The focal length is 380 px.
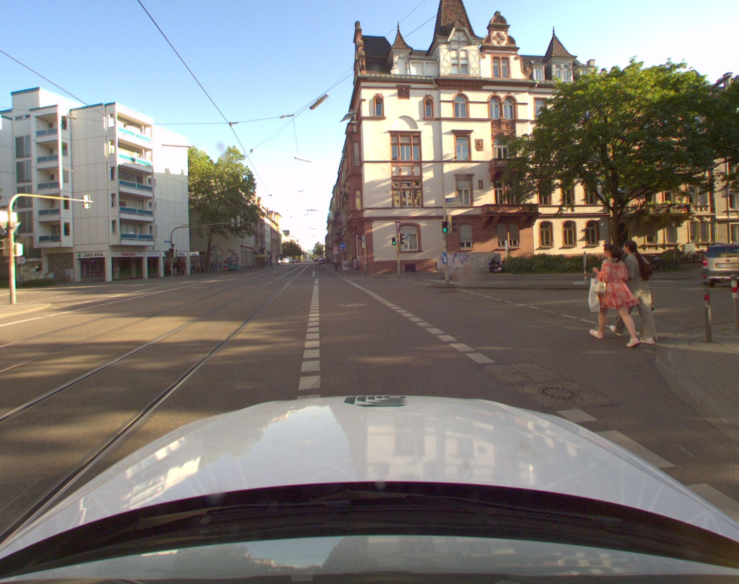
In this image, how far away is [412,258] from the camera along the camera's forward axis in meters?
33.0

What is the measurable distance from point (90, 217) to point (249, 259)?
36.8m

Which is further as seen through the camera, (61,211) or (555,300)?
(61,211)

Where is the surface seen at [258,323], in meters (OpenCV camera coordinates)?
(-2.70, 0.72, 9.26)

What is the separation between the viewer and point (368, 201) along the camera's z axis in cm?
3203

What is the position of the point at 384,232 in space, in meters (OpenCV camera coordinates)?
(1.26, -5.13, 32.45)

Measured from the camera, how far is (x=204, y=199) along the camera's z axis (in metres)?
63.5

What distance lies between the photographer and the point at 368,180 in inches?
1255

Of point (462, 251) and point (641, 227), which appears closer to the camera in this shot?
point (462, 251)

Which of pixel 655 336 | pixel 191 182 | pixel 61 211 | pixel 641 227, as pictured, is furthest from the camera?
pixel 191 182

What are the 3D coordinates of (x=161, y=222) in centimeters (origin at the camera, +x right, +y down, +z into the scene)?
(-2542, -846, 4535)

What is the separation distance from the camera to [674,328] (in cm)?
756

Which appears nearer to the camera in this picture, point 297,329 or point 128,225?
point 297,329

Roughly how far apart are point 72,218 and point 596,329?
160 ft

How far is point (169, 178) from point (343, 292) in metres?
41.2

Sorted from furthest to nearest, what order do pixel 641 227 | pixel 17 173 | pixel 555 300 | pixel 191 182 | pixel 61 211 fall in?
1. pixel 191 182
2. pixel 17 173
3. pixel 61 211
4. pixel 641 227
5. pixel 555 300

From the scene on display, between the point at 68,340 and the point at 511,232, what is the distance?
3314cm

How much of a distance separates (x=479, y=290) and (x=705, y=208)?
36.8 meters

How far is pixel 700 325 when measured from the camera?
774 cm

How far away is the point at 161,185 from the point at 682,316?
50.7 m

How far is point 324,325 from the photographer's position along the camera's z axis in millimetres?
8425

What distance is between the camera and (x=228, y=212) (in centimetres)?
6425

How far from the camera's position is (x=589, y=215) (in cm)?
3499
